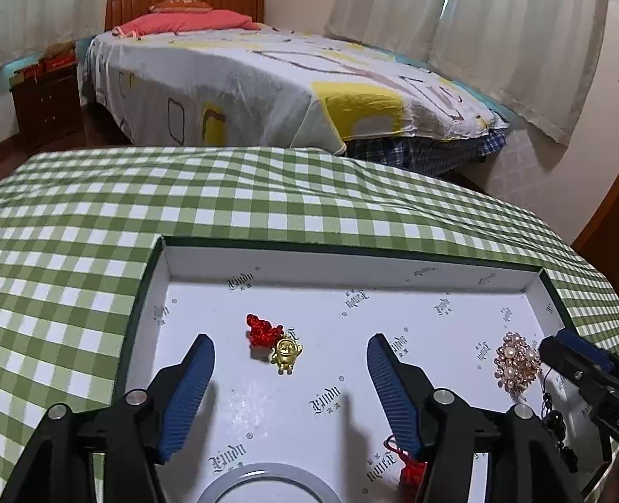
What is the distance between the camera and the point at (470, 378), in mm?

161 millimeters

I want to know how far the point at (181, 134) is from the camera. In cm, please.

58.8 centimeters

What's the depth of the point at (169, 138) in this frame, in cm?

63.6 centimeters

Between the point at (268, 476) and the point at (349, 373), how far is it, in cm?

7.2 centimeters

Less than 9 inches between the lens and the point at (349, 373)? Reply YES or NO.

YES

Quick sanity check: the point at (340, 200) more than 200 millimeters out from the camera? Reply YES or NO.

YES

